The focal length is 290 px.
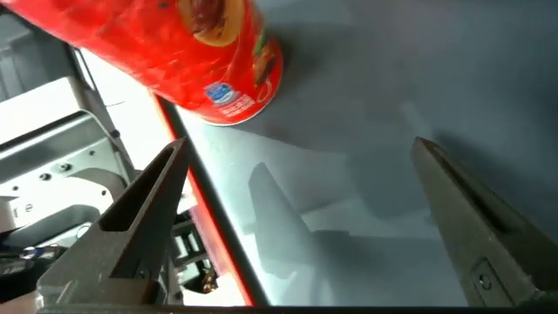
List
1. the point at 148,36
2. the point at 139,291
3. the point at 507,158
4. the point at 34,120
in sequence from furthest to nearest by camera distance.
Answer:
the point at 34,120
the point at 507,158
the point at 148,36
the point at 139,291

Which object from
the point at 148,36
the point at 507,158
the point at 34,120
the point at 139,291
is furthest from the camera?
the point at 34,120

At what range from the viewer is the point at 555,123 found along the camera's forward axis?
5.42 inches

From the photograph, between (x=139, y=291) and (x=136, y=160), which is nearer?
(x=139, y=291)

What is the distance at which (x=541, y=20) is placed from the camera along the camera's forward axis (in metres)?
0.145

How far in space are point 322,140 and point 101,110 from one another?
1.038ft

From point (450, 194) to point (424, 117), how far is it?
0.220ft

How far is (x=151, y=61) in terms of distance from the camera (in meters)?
0.093

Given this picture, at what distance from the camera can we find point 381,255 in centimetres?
14.4

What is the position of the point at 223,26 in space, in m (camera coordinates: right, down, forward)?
(-0.019, -0.045, 0.098)

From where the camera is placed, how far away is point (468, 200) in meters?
0.086

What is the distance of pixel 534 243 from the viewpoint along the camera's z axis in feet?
0.236

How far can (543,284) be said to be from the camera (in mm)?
63

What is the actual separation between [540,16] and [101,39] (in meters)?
0.199

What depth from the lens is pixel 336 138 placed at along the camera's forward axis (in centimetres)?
15.6

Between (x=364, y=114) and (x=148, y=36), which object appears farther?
(x=364, y=114)

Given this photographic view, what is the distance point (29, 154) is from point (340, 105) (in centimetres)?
36.3

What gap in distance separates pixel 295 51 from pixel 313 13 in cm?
2.6

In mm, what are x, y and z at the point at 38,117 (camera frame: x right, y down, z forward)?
(-271, -45, 320)

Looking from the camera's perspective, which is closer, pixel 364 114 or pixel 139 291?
pixel 139 291

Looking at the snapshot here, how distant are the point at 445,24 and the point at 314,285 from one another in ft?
0.515

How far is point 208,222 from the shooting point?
0.515ft

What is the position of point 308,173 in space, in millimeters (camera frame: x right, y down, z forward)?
(17, 9, 156)
